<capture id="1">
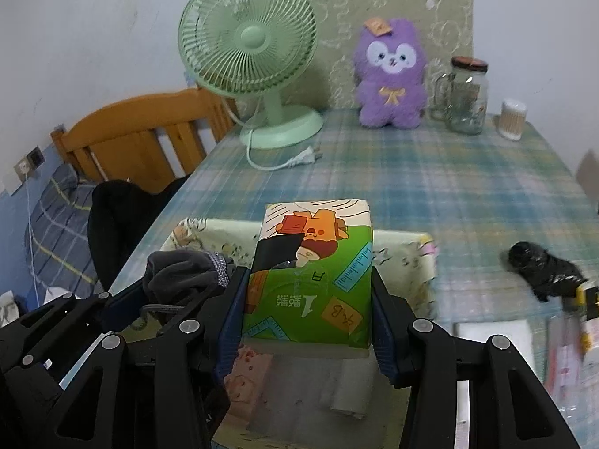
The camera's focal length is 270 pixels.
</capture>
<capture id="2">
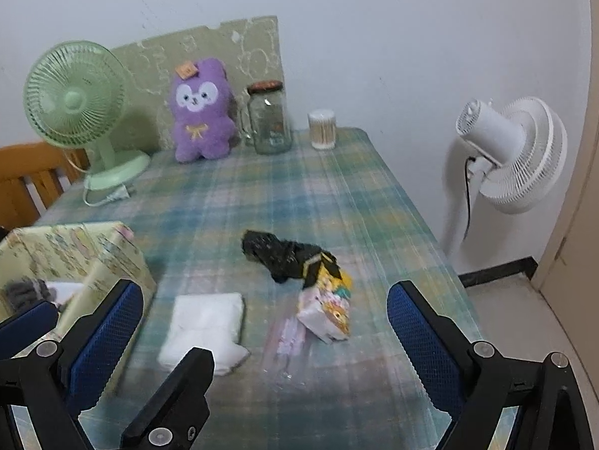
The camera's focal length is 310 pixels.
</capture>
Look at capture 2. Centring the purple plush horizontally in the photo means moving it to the right.
